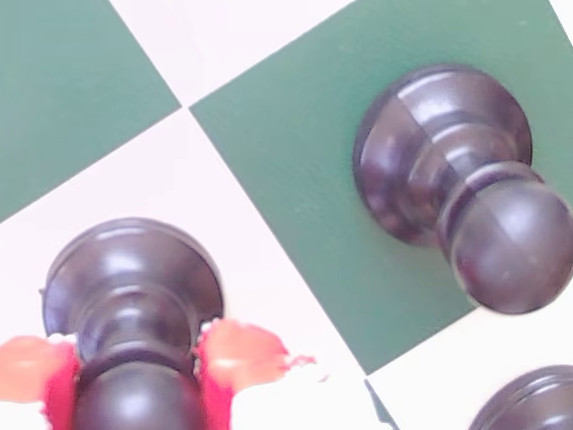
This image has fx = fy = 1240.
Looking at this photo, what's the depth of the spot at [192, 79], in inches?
4.6in
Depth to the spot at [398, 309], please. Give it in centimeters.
12.9cm
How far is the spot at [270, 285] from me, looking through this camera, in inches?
4.9in
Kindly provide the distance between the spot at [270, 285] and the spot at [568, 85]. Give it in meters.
0.037m
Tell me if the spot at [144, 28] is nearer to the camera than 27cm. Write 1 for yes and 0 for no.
1
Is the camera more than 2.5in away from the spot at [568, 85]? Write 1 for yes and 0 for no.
1
